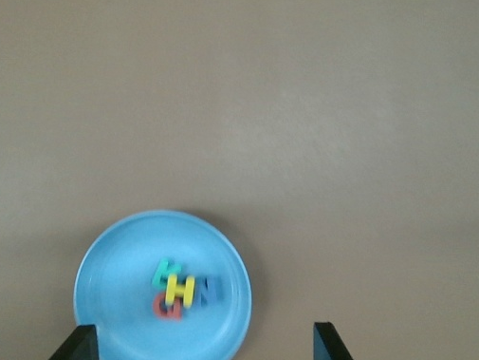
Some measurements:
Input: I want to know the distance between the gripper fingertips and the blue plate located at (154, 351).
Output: around 11.8 in
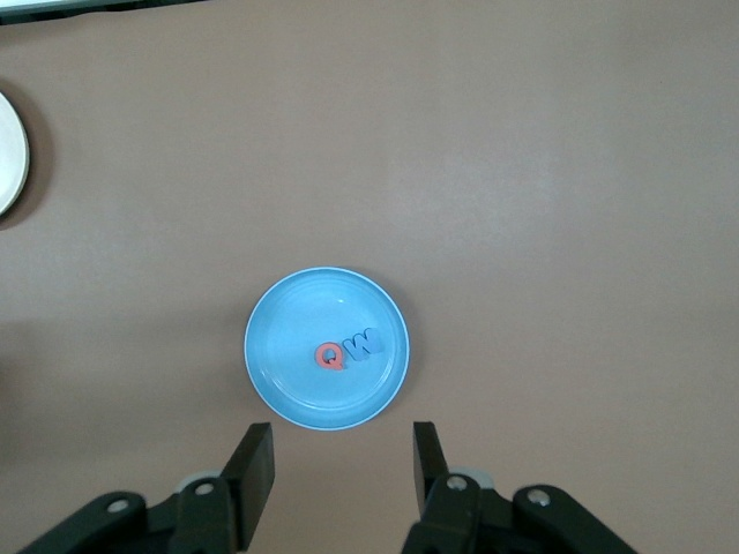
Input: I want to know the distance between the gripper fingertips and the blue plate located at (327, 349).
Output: around 15.3 in
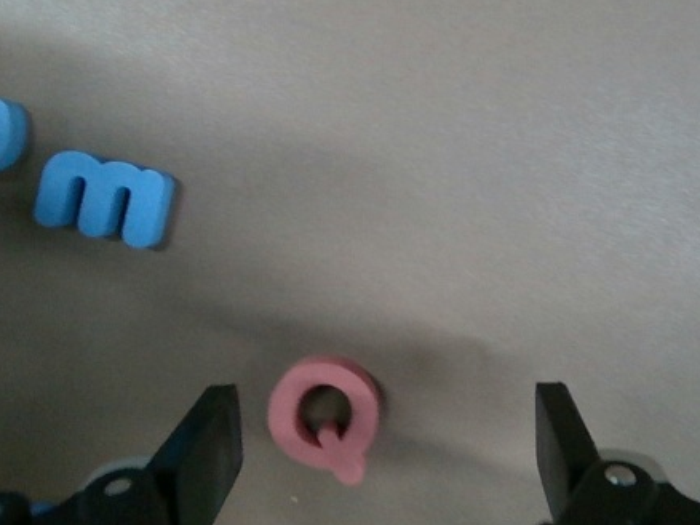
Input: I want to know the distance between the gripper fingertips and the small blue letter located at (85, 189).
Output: around 4.4 in
